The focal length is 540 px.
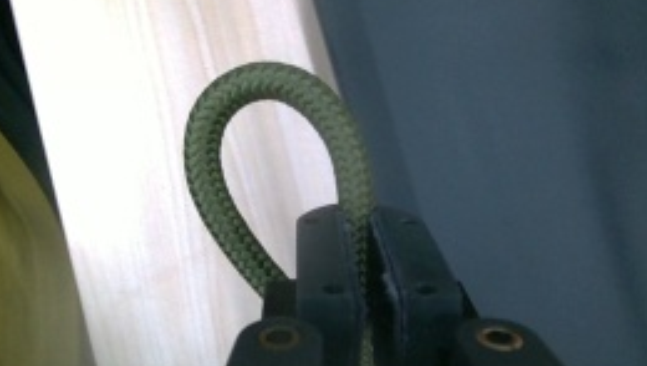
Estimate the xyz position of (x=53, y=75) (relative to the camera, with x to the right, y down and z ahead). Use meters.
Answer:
(-0.122, -0.048, 0.245)

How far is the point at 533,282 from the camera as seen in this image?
21.9cm

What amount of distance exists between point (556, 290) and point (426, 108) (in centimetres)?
9.0

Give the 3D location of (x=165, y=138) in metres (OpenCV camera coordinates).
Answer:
(-0.070, -0.020, 0.238)

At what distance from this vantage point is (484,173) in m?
0.223

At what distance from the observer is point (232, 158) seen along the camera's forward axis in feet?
0.769

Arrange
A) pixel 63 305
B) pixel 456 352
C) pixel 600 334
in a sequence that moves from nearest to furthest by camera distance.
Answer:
pixel 456 352, pixel 600 334, pixel 63 305

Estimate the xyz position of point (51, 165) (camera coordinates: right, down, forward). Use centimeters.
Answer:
(-12.4, -0.8, 24.2)

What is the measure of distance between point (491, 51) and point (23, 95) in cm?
26.6

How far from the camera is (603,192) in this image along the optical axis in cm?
21.8

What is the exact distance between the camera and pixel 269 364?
0.210 feet

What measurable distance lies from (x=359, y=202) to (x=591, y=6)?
17.4 centimetres

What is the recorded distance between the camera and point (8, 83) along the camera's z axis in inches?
12.70

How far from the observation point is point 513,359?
65 mm

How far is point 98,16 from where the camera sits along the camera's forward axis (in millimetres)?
244

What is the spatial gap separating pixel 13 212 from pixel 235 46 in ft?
0.576

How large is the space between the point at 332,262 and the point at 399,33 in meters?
0.167

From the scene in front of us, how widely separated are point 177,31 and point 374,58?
87 mm

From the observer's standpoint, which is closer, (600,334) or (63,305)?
(600,334)

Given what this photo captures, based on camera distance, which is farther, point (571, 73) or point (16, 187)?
point (16, 187)

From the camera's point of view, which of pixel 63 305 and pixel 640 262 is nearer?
pixel 640 262

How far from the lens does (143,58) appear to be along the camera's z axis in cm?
24.1

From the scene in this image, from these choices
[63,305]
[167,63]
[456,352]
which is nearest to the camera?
[456,352]
